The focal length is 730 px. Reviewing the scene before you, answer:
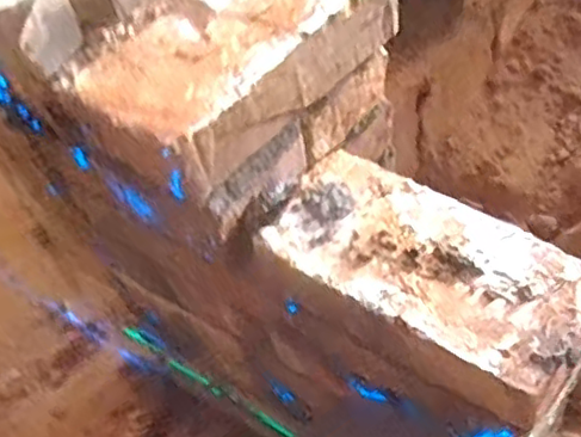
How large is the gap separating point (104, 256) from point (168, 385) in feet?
0.93

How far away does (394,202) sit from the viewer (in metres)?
0.52

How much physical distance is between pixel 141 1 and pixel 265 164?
0.15 m

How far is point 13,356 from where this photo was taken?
107.9 cm

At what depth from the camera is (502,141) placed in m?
1.09

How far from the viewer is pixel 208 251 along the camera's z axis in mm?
569

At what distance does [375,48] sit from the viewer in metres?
0.61

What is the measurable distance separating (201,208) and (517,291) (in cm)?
22.3

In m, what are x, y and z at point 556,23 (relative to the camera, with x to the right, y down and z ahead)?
(0.434, -0.320, 1.165)

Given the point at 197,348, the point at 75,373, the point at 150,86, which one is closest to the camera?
the point at 150,86

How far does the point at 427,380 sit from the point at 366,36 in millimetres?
276

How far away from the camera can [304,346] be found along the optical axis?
0.59m

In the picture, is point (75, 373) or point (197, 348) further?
point (75, 373)

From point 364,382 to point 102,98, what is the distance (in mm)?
272

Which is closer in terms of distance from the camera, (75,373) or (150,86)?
(150,86)

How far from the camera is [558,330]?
0.43 m

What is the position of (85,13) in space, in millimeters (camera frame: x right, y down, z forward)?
(-140, -143, 574)

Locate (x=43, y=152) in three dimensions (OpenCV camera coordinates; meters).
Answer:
(-0.192, -0.050, 0.646)

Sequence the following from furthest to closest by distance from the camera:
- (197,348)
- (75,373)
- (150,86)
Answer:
(75,373)
(197,348)
(150,86)

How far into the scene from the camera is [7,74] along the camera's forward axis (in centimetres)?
57.5

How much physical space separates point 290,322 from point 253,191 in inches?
4.11

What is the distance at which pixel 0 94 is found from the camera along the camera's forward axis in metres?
0.61
